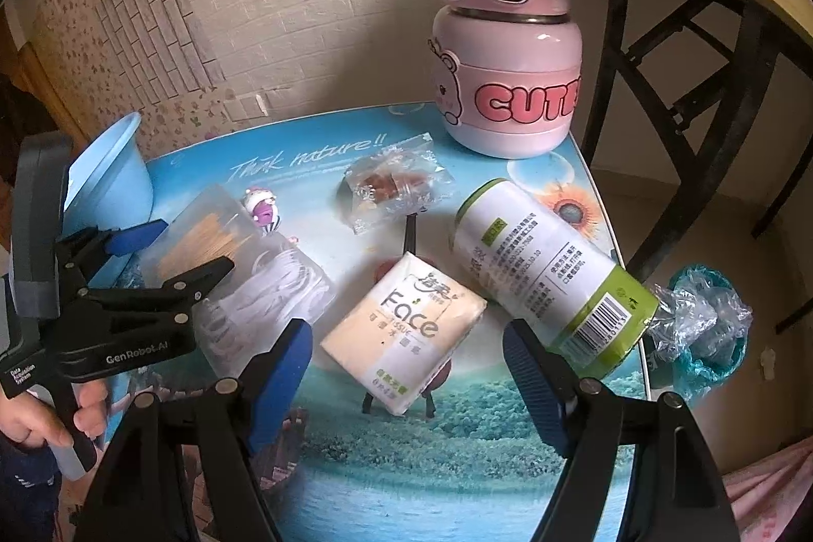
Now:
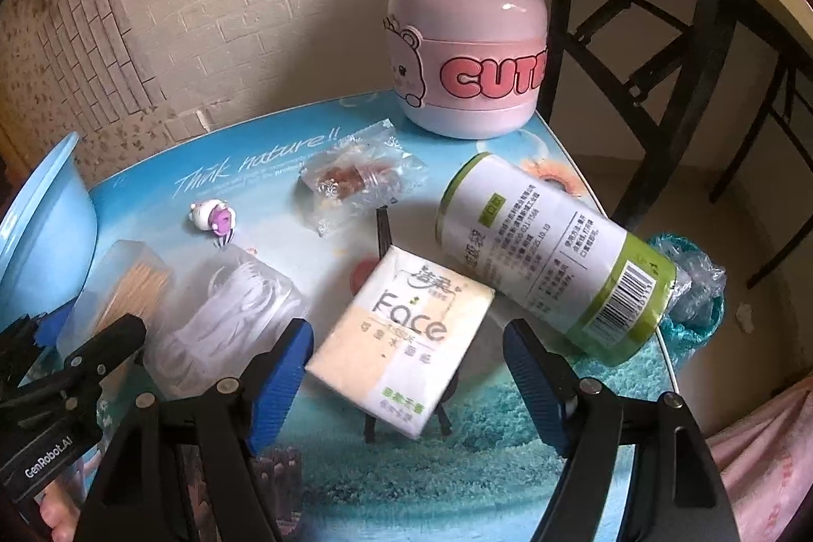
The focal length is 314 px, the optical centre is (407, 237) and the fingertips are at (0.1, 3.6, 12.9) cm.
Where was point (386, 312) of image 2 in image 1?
[392, 308]
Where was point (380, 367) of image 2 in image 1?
[379, 351]
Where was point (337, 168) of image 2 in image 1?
[376, 175]
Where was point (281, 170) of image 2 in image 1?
[329, 169]
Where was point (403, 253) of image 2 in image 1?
[415, 260]
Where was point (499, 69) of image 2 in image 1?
[529, 97]
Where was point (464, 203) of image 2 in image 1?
[472, 223]
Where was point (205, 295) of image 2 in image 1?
[249, 273]
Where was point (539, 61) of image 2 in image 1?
[569, 90]
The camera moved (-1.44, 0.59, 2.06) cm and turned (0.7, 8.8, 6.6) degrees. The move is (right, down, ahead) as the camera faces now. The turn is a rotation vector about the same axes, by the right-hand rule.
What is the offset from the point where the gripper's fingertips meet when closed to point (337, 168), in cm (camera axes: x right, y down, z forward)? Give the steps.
In image 1: (376, 175)
Lens distortion: too large to triangulate
Depth by eye ~ 16.8 cm
Right of the camera ~ -3.9 cm
Down from the camera ~ -3.8 cm
From the fingertips = (right, down, depth) - fingertips = (-3.9, -3.8, 16.8) - (0.1, 3.6, 12.9) = (-4.0, -7.4, 3.9) cm
Between the fingers? no
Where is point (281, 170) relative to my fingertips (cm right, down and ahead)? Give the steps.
In image 1: (329, 169)
Lens distortion: too large to triangulate
Depth by eye ~ 20.2 cm
Right of the camera ~ -8.7 cm
Down from the camera ~ -4.7 cm
From the fingertips = (right, down, depth) - fingertips = (-8.7, -4.7, 20.2) - (0.1, 3.6, 12.9) = (-8.8, -8.3, 7.3) cm
Between the fingers? no
